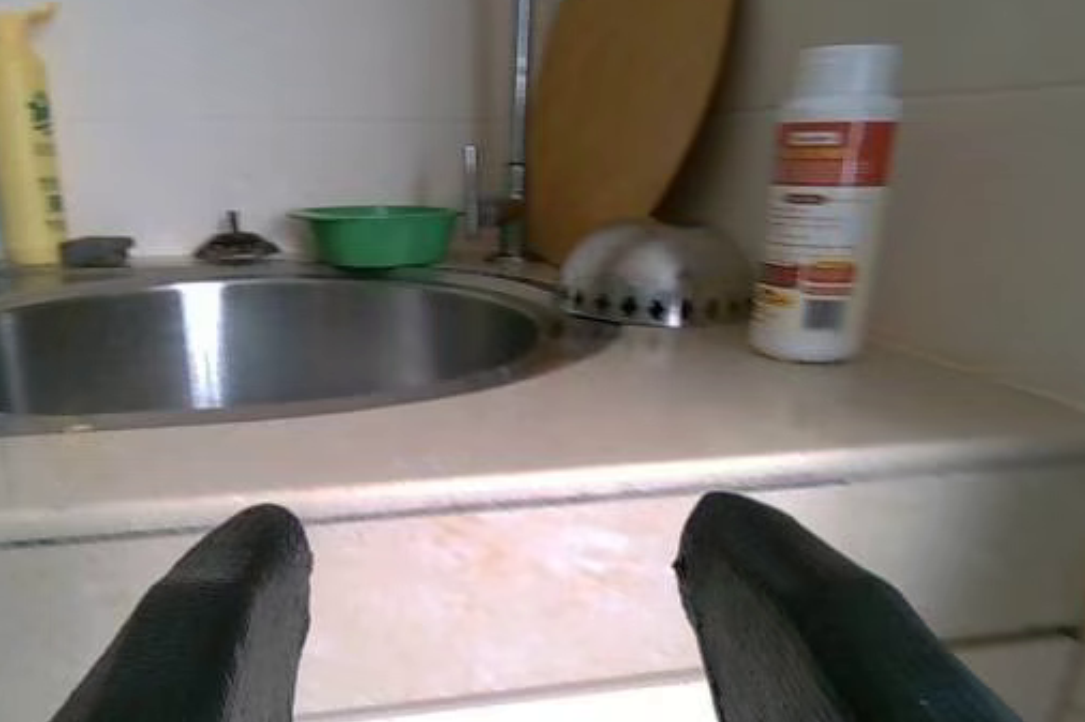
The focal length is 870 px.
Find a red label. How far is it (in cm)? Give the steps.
Position in the image: (815, 151)
Edge pixels: (835, 123), (835, 185)
Apparent size = 185 - 123 = 62 px
True size ≈ 2.6 cm
Distance = focal length * true size / apparent size = 870 * 2.6 / 62 = 36.5 cm
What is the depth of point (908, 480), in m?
0.291
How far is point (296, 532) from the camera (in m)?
0.101
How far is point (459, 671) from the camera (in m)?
0.285
